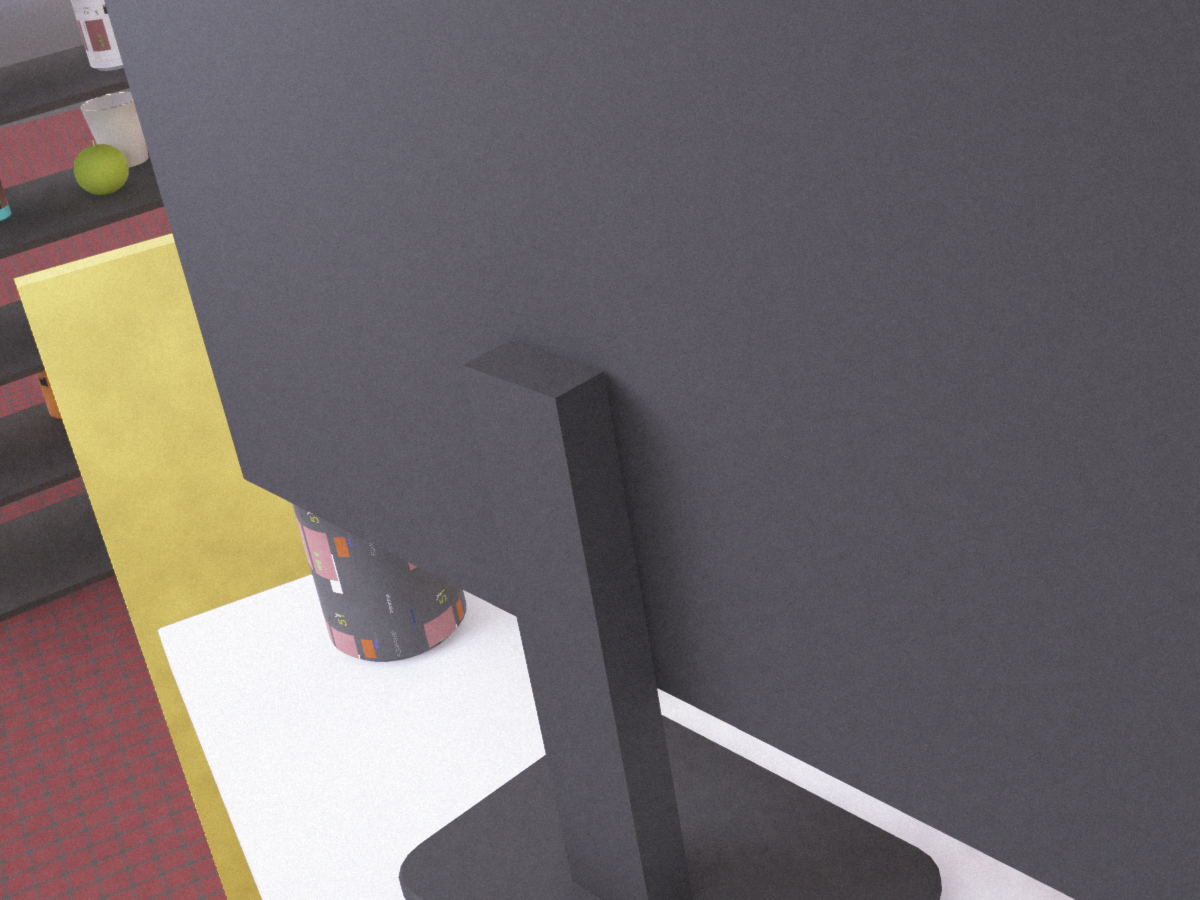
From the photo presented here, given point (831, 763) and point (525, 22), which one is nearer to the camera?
point (525, 22)

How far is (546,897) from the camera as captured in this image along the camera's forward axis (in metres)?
0.784

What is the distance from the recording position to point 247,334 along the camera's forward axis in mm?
855

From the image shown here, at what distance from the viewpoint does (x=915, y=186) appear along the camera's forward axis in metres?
0.488

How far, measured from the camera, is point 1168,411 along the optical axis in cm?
45.7

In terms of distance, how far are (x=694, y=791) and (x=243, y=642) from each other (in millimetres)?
334

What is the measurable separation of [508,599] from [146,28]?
12.46 inches

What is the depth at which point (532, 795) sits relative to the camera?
0.849 m

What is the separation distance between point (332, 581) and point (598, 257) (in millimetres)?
408

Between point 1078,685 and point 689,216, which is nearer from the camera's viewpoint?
point 1078,685

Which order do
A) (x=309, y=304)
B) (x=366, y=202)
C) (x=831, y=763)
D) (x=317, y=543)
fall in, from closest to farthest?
1. (x=831, y=763)
2. (x=366, y=202)
3. (x=309, y=304)
4. (x=317, y=543)

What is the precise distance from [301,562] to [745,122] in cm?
89.5

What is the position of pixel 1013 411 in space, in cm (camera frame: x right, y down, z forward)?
(12.2, -1.1, 49.8)

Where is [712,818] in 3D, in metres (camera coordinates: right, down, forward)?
(0.054, 0.177, 0.813)

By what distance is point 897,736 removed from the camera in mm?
606

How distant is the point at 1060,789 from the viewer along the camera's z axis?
1.818 feet

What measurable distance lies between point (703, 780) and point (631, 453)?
0.824 feet

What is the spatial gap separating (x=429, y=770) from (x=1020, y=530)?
0.460 meters

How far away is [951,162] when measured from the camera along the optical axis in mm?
475

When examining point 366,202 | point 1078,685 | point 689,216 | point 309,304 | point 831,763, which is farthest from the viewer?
point 309,304

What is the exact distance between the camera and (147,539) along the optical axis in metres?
1.293

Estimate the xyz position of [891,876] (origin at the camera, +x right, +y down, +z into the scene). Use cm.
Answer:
(13.1, 19.2, 76.2)

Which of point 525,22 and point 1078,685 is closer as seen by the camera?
point 1078,685
